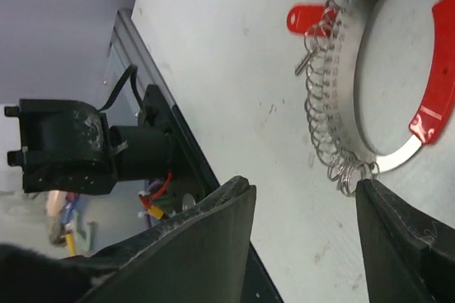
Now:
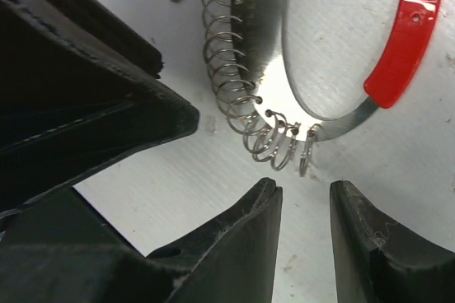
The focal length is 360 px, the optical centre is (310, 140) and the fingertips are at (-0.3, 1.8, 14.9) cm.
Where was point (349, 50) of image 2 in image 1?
[402, 101]
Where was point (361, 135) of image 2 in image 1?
[411, 169]
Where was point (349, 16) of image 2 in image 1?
[402, 74]
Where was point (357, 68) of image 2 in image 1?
[407, 115]
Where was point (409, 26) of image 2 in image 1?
[441, 77]
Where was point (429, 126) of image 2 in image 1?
out of view
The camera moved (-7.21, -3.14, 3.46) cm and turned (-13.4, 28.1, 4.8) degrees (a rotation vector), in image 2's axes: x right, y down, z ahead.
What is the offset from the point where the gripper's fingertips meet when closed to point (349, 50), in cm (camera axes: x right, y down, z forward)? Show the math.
Match in image 1: (402, 101)
Lens distortion: small
Corrected for the turn = (402, 101) rotated by (13.4, -28.1, -4.8) degrees = (214, 10)
Shift in x = 214 - 349 = -135 px
Pixels from centre = 214 - 310 = -96 px
Depth = (focal length × move right - pixels from centre × move ahead) / shift = (360 × (-7.21) - (-96) × 3.46) / (-135) = (-2595.6 - (-332.16)) / (-135) = -2263.44 / (-135) = 16.8 cm
Right of the camera = (x - centre x) × depth / focal length = (349 - 310) × 16.8 / 360 = 1.8 cm
Down from the camera = (y - centre y) × depth / focal length = (50 - 140) × 16.8 / 360 = -4.2 cm
Offset = (right, down, depth) - fingertips = (1.8, -4.2, 16.8) - (-0.3, 1.8, 14.9) = (2.1, -6.0, 1.9) cm
If I closed now, would that point be between the fingertips? no
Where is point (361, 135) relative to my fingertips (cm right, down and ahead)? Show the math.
Match in image 1: (411, 169)
Lens distortion: small
Corrected for the turn = (411, 169) rotated by (13.4, -28.1, -4.8) degrees = (229, 82)
Shift in x = 229 - 361 = -132 px
Pixels from centre = 229 - 310 = -81 px
Depth = (focal length × move right - pixels from centre × move ahead) / shift = (360 × (-7.21) - (-81) × 3.46) / (-132) = (-2595.6 - (-280.26)) / (-132) = -2315.34 / (-132) = 17.5 cm
Right of the camera = (x - centre x) × depth / focal length = (361 - 310) × 17.5 / 360 = 2.5 cm
Down from the camera = (y - centre y) × depth / focal length = (135 - 140) × 17.5 / 360 = -0.2 cm
Offset = (right, down, depth) - fingertips = (2.5, -0.2, 17.5) - (-0.3, 1.8, 14.9) = (2.8, -2.0, 2.6) cm
If I closed now, would that point be between the fingertips? no
